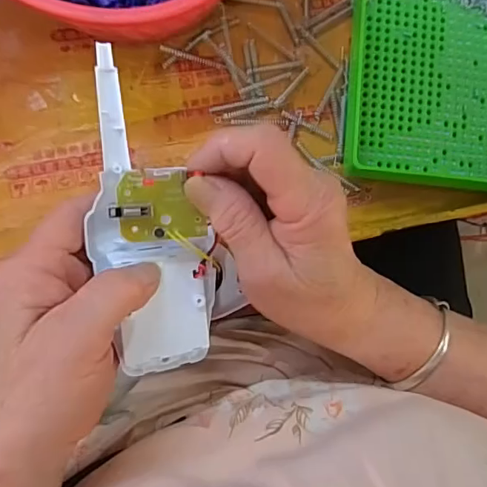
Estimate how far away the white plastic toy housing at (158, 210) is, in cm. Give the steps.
Edge pixels: (95, 44), (196, 363)
Physical size ≈ 17.1 cm
Apparent size = sqrt((196 - 95)^2 + (363 - 44)^2) = 335 px
Focal length ≈ 480 px
Depth = focal length * physical size / apparent size = 480 * 17.1 / 335 = 24.5 cm
